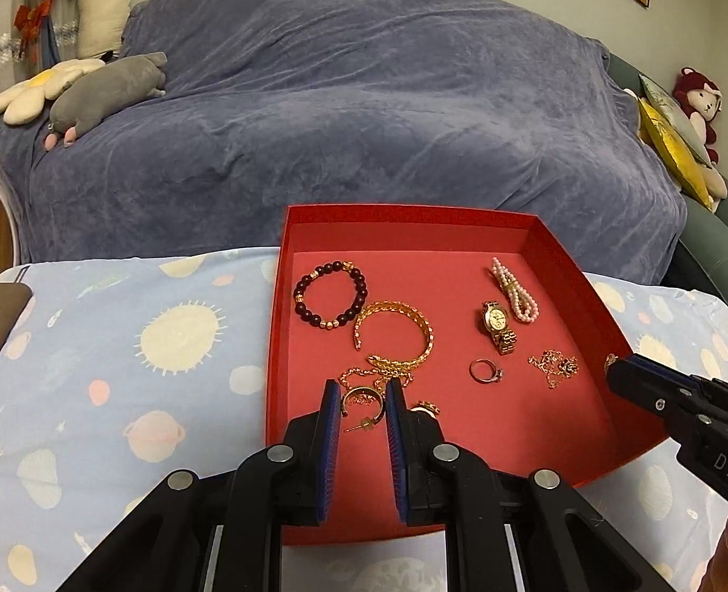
Straight-line distance, the gold watch at (x=497, y=325) to the blue cover at (x=364, y=111): 59.9 centimetres.
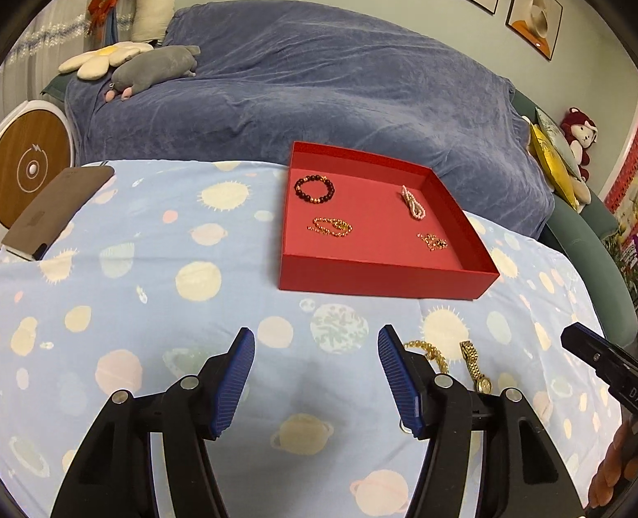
Straight-line distance, the tablecloth at (x=151, y=280) to point (x=100, y=276): 6.8 centimetres.
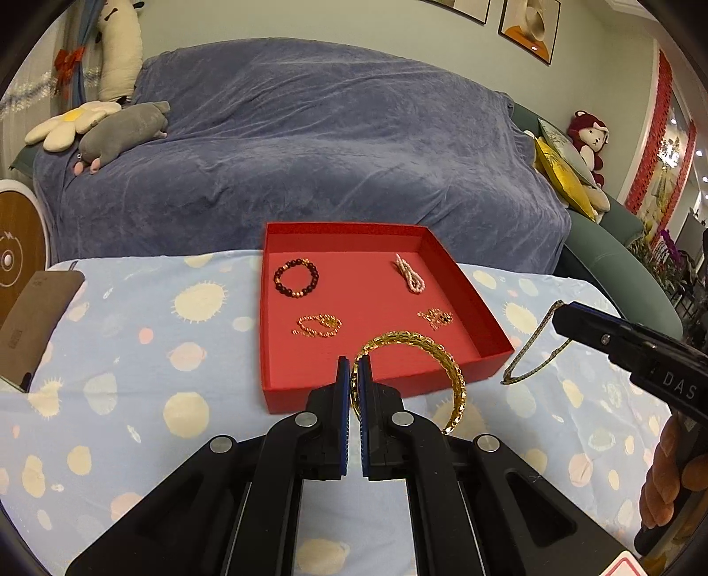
Straight-line distance, the red tray at (x=380, y=231) to point (x=153, y=141): 104.6 centimetres.
